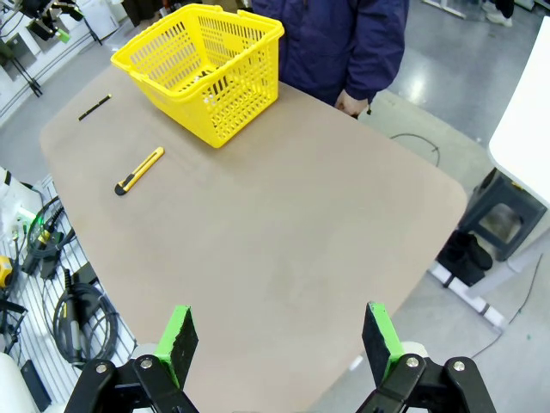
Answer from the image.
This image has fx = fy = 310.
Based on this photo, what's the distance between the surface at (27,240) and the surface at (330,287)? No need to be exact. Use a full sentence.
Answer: The distance separating the surface at (27,240) and the surface at (330,287) is roughly 94 cm.
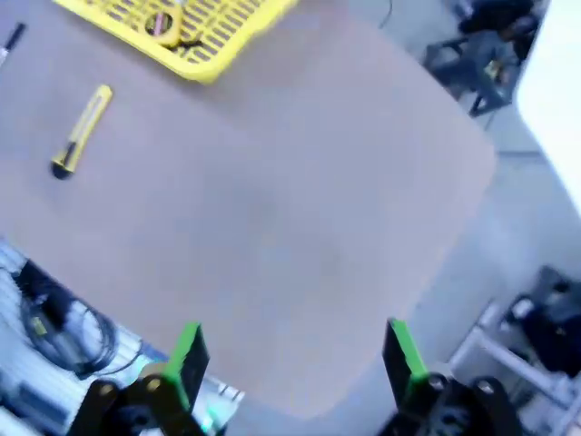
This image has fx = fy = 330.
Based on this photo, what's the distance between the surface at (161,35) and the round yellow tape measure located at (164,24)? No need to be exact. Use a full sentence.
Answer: The distance separating the surface at (161,35) and the round yellow tape measure located at (164,24) is roughly 2 cm.
